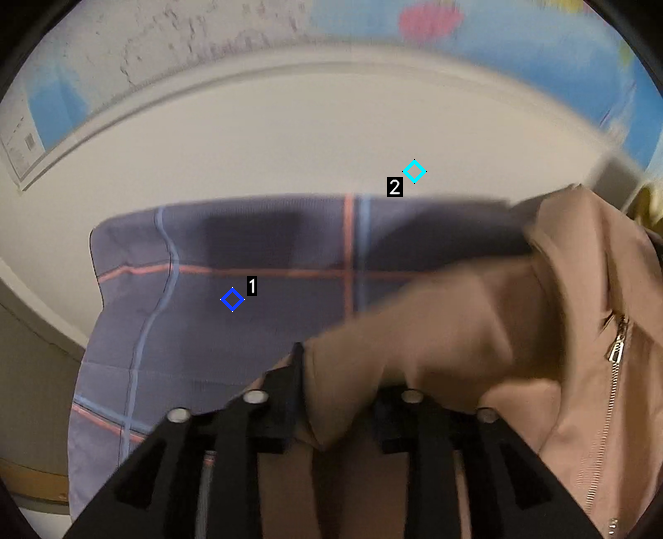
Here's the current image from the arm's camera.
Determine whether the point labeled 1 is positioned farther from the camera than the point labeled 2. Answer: Yes.
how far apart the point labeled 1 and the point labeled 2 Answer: 5.7 in.
